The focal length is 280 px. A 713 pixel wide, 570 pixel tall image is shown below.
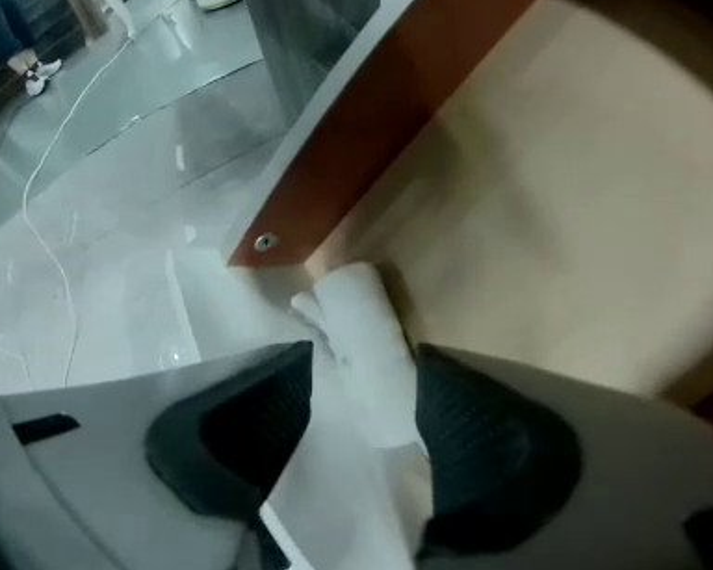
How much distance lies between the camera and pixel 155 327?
25.87 inches

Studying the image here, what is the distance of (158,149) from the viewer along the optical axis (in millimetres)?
622

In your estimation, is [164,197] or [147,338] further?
[164,197]

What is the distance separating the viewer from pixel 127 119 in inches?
21.48

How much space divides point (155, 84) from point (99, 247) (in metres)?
0.563

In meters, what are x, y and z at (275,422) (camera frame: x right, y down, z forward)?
(-0.029, 0.051, 0.101)

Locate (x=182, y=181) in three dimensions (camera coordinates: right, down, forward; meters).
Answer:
(-0.553, -0.302, 0.753)

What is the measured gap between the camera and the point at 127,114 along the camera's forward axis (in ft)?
1.817

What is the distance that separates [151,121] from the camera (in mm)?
547

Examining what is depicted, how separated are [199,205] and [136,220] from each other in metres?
0.244

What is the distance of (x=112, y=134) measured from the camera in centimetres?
53.4

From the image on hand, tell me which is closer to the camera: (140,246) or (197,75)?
(197,75)

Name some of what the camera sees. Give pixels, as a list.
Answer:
- brown wooden drawer (635,168)

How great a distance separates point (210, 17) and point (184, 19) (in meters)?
0.190

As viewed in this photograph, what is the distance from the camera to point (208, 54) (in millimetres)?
605

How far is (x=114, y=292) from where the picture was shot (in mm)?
691
